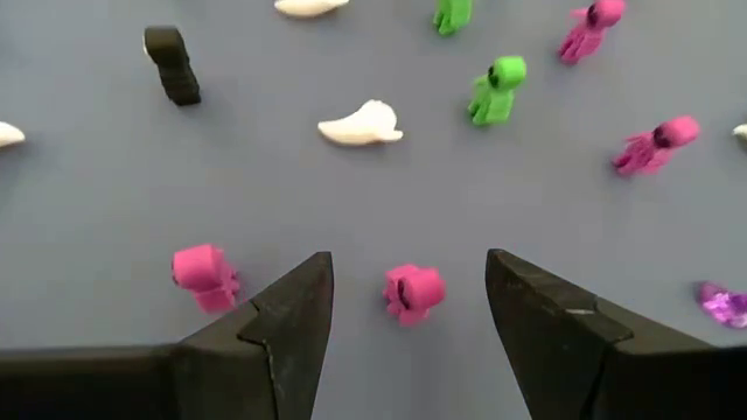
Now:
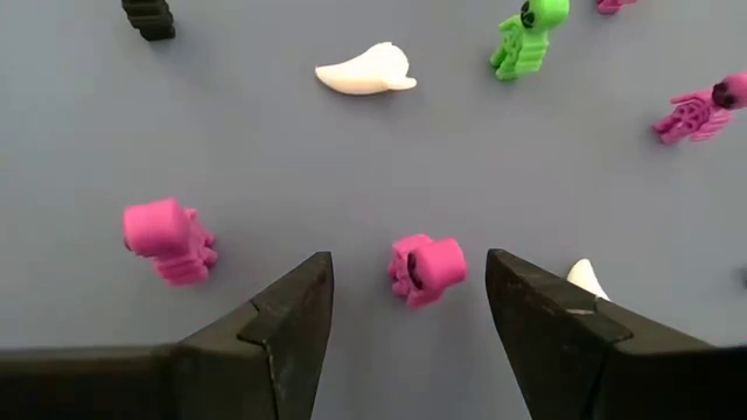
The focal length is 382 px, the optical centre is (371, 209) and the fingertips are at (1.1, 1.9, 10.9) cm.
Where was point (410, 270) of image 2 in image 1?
[400, 293]
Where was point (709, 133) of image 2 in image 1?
[655, 168]
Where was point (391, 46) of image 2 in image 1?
[381, 104]
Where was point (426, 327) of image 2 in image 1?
[416, 342]
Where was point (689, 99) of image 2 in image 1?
[637, 139]
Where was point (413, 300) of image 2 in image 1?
[404, 319]
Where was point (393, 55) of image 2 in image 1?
[383, 112]
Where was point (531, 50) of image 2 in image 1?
[499, 104]
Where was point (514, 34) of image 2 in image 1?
[484, 91]
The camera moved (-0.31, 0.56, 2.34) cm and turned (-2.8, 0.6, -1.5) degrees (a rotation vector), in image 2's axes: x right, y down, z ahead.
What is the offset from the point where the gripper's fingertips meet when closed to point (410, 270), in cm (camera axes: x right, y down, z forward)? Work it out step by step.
Same point in image 1: (400, 293)
Lens distortion: small
With the camera's turn undone = (400, 293) rotated by (2.8, -0.6, 1.5) degrees = (394, 274)
Disparity in x = 394 - 410 = -16 px
Pixels from centre = 394 - 371 = 23 px
Depth = (focal length · move right - pixels from centre · move ahead) / disparity = (382 · (-0.31) - 23 · 2.34) / (-16) = (-118.42 - 53.82) / (-16) = -172.24 / (-16) = 10.8 cm
Right of the camera = (x - centre x) · depth / focal length = (410 - 371) · 10.8 / 382 = 1.1 cm
Down from the camera = (y - centre y) · depth / focal length = (270 - 209) · 10.8 / 382 = 1.7 cm
From the fingertips = (right, down, depth) - fingertips = (1.1, 1.7, 10.8) - (1.1, 1.9, 10.9) = (0.0, -0.2, -0.1) cm
If I closed now, would that point be between the fingertips? yes
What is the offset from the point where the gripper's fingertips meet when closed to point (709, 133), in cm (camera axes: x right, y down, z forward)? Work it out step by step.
Same point in image 1: (655, 168)
Lens distortion: small
With the camera's turn undone = (655, 168) rotated by (2.8, -0.6, 1.5) degrees = (652, 157)
Disparity in x = 652 - 709 = -57 px
Pixels from centre = 652 - 371 = 281 px
Depth = (focal length · move right - pixels from centre · move ahead) / disparity = (382 · (-0.31) - 281 · 2.34) / (-57) = (-118.42 - 657.54) / (-57) = -775.96 / (-57) = 13.6 cm
Right of the camera ≈ 12.2 cm
Down from the camera ≈ -2.8 cm
From the fingertips = (right, down, depth) - fingertips = (12.2, -2.8, 13.6) - (1.1, 1.9, 10.9) = (11.1, -4.7, 2.7) cm
If I closed now, would that point be between the fingertips? no
